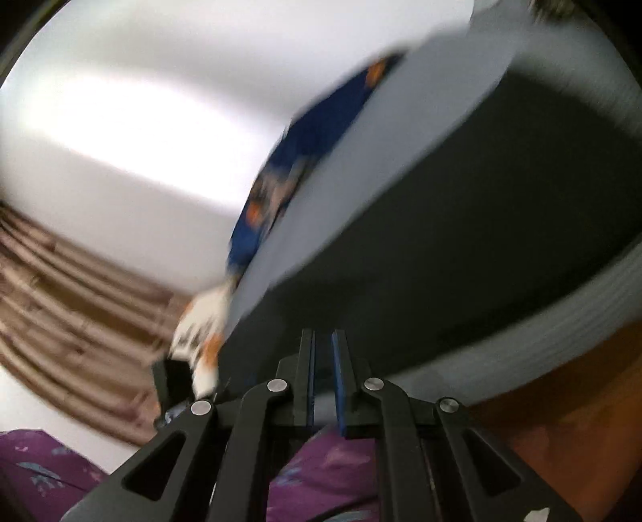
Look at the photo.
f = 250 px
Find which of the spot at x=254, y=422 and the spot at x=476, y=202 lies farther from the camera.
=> the spot at x=476, y=202
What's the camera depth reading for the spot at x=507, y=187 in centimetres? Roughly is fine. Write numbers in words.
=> fourteen centimetres
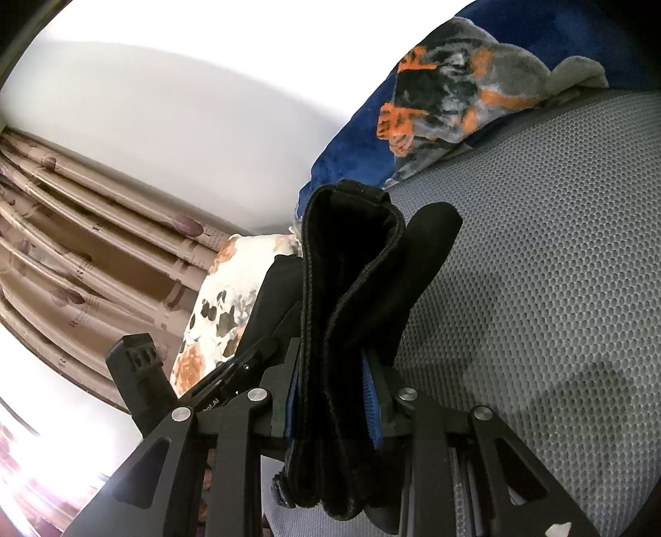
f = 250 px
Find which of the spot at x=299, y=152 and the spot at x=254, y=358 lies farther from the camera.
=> the spot at x=299, y=152
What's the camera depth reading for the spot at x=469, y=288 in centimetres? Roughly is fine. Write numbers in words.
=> nineteen centimetres
